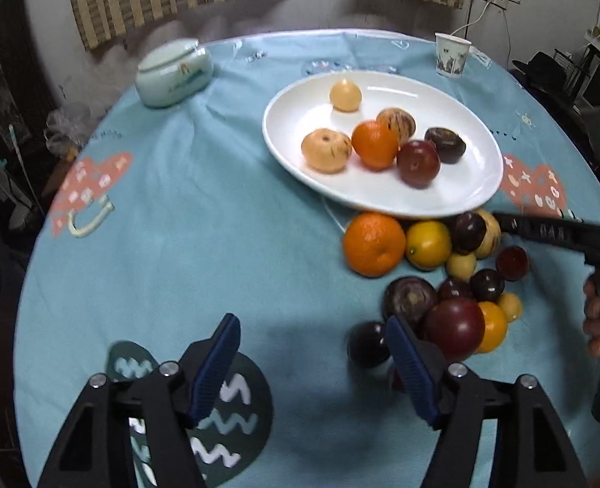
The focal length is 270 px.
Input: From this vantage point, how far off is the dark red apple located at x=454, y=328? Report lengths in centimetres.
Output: 12.2 centimetres
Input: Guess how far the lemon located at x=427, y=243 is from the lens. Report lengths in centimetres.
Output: 17.2 centimetres
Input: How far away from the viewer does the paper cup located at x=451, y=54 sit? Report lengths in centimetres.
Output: 32.4 centimetres
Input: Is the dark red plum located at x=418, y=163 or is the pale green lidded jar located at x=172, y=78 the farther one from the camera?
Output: the pale green lidded jar
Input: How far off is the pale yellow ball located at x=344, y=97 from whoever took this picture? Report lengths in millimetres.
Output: 270 millimetres
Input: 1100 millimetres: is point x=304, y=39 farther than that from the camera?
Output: no
